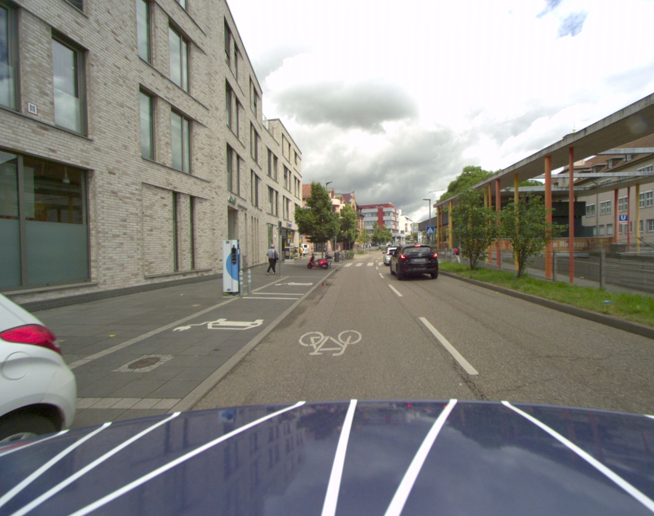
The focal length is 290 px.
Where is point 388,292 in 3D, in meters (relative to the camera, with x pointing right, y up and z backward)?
(2.43, -1.34, -11.28)

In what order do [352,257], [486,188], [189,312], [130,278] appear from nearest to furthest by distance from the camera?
[189,312] < [130,278] < [486,188] < [352,257]

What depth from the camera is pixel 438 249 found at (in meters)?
37.1

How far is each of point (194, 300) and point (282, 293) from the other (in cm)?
290

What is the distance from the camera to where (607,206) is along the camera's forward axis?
41.3 m

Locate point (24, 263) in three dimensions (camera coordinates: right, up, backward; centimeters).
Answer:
(-706, -13, -768)

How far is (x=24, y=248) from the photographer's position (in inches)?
304

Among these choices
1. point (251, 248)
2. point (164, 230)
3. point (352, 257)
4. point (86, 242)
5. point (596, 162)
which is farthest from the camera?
point (596, 162)

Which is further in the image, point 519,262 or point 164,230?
point 164,230

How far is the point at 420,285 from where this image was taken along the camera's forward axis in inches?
497

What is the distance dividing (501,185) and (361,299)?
16.2m

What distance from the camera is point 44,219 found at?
10808mm

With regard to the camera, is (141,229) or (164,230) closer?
(141,229)

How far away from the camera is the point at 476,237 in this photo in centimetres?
1292

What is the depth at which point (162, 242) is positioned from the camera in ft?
38.0

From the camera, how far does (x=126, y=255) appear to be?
10055 millimetres

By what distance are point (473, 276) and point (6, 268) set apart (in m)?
14.7

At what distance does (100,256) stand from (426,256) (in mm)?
11220

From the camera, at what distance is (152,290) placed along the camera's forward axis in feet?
36.3

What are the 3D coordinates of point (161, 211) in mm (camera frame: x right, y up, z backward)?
(-6013, 1725, -11504)

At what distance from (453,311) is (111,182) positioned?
1067 centimetres

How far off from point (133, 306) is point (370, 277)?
11460 mm

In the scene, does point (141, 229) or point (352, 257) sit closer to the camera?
point (141, 229)
